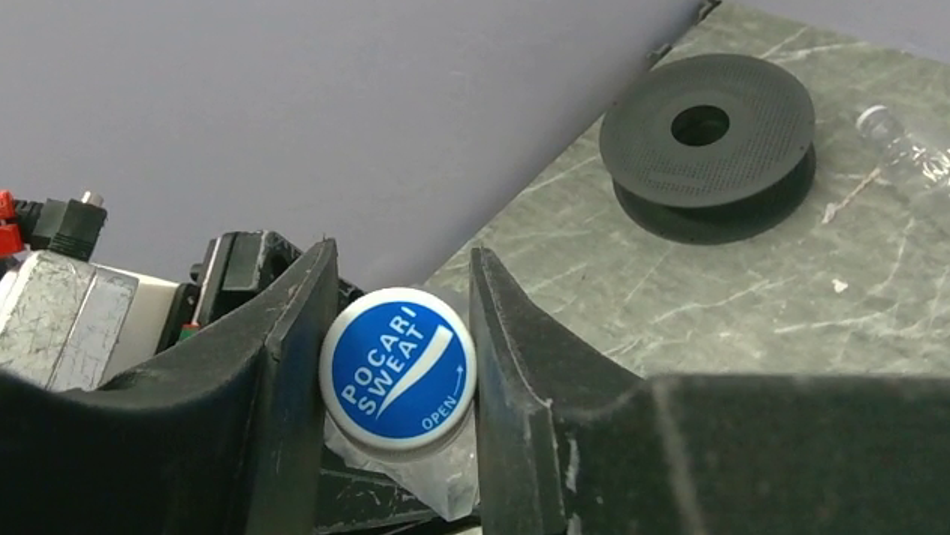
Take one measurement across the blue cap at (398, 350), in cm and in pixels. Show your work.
Actual span ≈ 2.8 cm
Edge pixels: (398, 289), (398, 453)
Span in the image = 453 - 289 = 164 px
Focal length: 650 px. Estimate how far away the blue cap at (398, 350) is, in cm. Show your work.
Depth = focal length × actual span / span in the image = 650 × 2.8 / 164 = 11.1 cm
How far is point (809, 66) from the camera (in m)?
0.71
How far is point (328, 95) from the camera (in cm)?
61.4
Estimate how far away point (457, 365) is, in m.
0.12
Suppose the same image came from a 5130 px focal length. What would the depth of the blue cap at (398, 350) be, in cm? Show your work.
Depth = focal length × actual span / span in the image = 5130 × 2.8 / 164 = 87.6 cm
